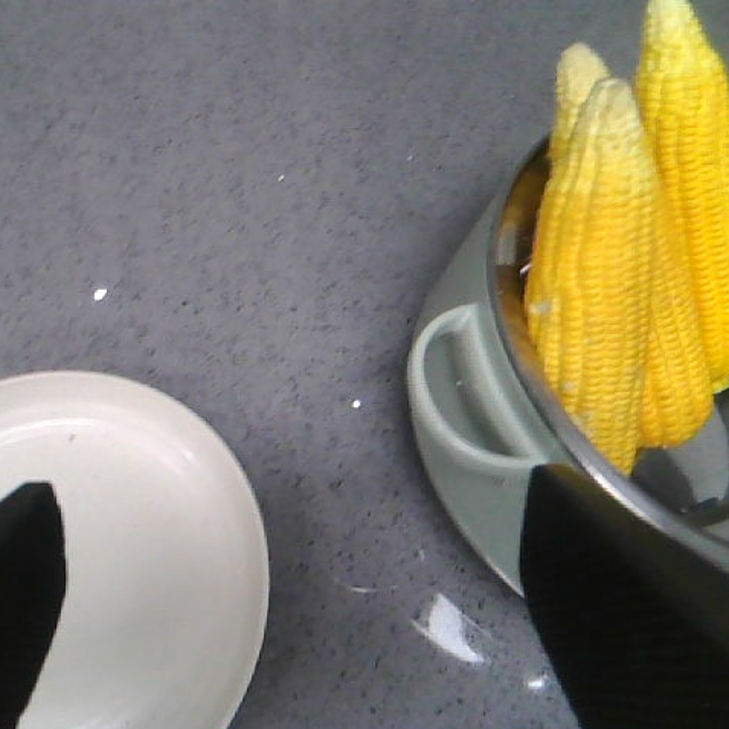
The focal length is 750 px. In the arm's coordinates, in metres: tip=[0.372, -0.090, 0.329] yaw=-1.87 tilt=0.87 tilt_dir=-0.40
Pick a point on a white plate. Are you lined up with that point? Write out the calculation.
White plate: pixel (162, 624)
Spot straight below the gripper: (210, 659)
Error right in the picture ~ -0.022 m
Error up in the picture ~ 0.015 m
Picture right, in the arm's axes = (cos(yaw), sin(yaw)) = (cos(-1.87), sin(-1.87)) = (-0.295, -0.956)
Picture up, in the arm's axes = (-sin(yaw), cos(yaw)) = (0.956, -0.295)
Move = error right * picture right + error up * picture up = -0.022 * (-0.295, -0.956) + 0.015 * (0.956, -0.295) = (0.021, 0.017) m
New position = tip + move = (0.372, -0.090) + (0.021, 0.017) = (0.393, -0.073) m
Distance to move = sqrt(0.021**2 + 0.017**2) = 0.027 m
Lined up (within 0.02 m)? 0.027 >= 0.02, so no
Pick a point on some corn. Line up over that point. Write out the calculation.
Corn: pixel (589, 296)
Spot straight below the gripper: (210, 659)
Error right in the picture ~ 0.132 m
Error up in the picture ~ 0.119 m
Picture right, in the arm's axes = (cos(yaw), sin(yaw)) = (cos(-1.87), sin(-1.87)) = (-0.295, -0.956)
Picture up, in the arm's axes = (-sin(yaw), cos(yaw)) = (0.956, -0.295)
Move = error right * picture right + error up * picture up = 0.132 * (-0.295, -0.956) + 0.119 * (0.956, -0.295) = (0.075, -0.161) m
New position = tip + move = (0.372, -0.090) + (0.075, -0.161) = (0.447, -0.251) m
Distance to move = sqrt(0.075**2 + (-0.161)**2) = 0.178 m
Lined up before the move (within 0.02 m)? 0.178 >= 0.02, so no
